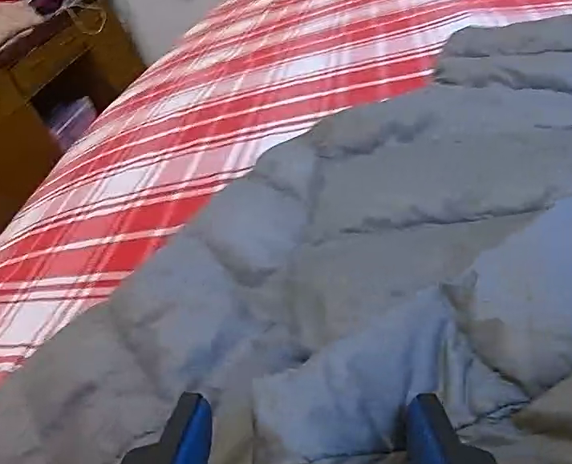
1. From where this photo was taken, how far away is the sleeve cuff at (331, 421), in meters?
Looks like 0.121 m.
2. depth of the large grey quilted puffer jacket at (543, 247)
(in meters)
It's about 0.132 m away.
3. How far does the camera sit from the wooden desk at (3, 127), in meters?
1.405 m or so.
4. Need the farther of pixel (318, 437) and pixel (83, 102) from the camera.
Pixel (83, 102) is farther.
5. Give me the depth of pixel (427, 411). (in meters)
It's 0.101 m away.
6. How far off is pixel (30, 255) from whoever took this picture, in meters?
It's 0.392 m away.
